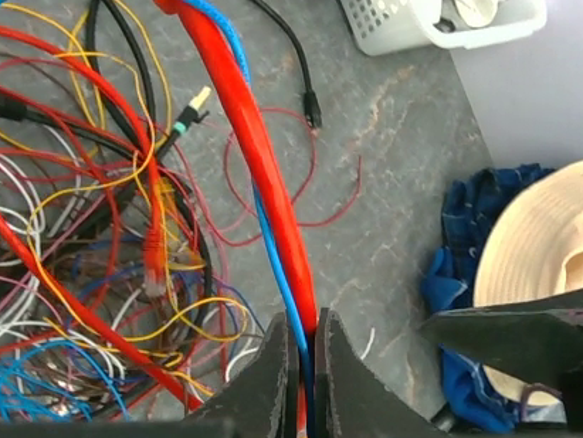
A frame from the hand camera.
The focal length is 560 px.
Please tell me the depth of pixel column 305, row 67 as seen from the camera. 52.1 cm
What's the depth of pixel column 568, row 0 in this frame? 62.4 cm
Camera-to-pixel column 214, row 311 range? 41.1 cm
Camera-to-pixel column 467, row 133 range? 67.6 cm
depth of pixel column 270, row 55 51.1 cm
